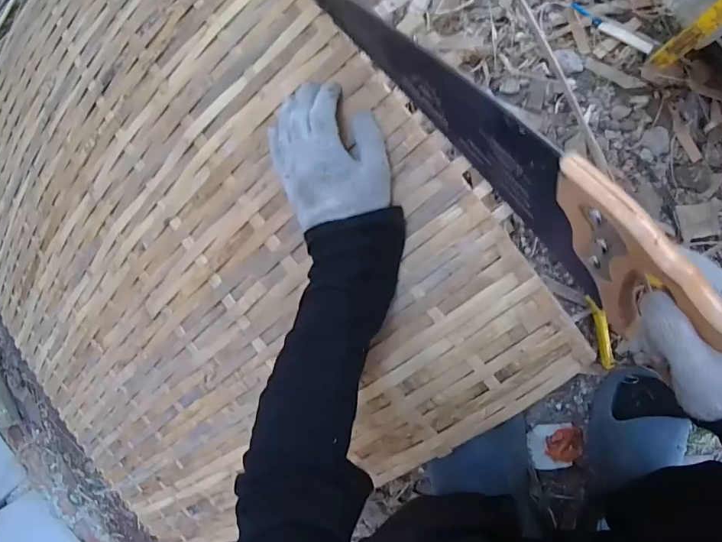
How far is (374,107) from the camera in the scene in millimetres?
457

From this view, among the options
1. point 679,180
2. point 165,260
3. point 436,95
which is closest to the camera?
point 436,95

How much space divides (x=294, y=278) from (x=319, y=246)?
8.4 centimetres

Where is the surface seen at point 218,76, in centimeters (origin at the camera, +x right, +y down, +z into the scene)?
(-17.6, -22.9, 51.0)

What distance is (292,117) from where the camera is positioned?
451 mm

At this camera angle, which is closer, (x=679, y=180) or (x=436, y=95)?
(x=436, y=95)

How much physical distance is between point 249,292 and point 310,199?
6.51 inches

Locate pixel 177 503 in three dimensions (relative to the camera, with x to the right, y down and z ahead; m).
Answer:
(-0.344, 0.425, 0.740)

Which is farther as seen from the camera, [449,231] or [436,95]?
[449,231]

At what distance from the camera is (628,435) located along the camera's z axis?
0.47 metres

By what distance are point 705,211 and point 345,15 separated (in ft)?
1.47

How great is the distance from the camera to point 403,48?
1.219ft

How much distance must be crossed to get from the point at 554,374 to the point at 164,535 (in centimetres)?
84.5

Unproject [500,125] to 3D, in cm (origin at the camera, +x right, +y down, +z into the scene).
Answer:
(10.1, -10.6, 32.2)

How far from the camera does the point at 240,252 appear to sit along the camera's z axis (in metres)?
0.55

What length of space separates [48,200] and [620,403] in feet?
2.96

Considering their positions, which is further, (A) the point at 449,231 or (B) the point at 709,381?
(A) the point at 449,231

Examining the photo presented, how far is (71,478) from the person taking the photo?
2.889 ft

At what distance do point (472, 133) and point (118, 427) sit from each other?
0.77 metres

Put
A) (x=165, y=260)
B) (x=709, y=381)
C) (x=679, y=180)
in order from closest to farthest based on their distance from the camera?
(x=709, y=381), (x=679, y=180), (x=165, y=260)

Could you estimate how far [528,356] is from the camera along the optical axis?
0.47m

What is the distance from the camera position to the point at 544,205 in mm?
326

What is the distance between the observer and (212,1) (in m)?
0.49
